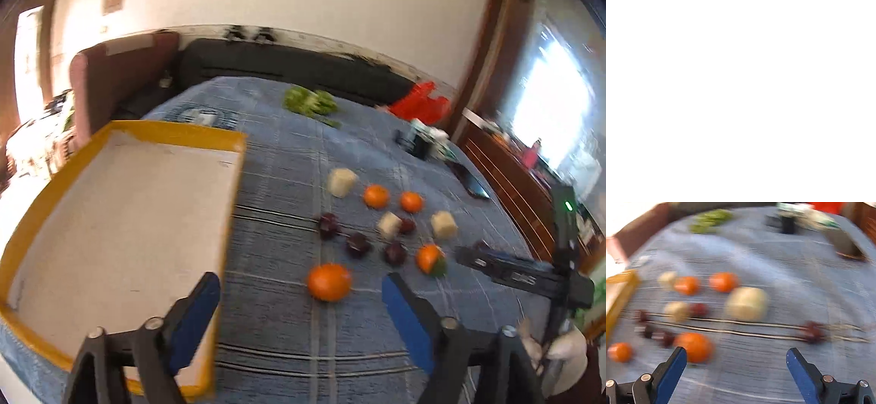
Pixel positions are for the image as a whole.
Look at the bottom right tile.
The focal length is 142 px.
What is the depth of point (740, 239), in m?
0.32
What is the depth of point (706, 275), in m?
0.26
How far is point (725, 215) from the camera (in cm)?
44.6
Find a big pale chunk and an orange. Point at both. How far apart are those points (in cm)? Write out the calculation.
Big pale chunk: at (747, 303), depth: about 16.0 cm
Orange: at (694, 346), depth: about 14.8 cm
Difference across the image: about 7.6 cm
Depth difference = 16.0 - 14.8 = 1.2 cm
Total distance = sqrt(difference across the image^2 + depth difference^2) = sqrt(7.6^2 + 1.2^2) = 7.7 cm
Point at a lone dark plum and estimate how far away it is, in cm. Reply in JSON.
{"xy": [813, 331], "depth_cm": 13.4}
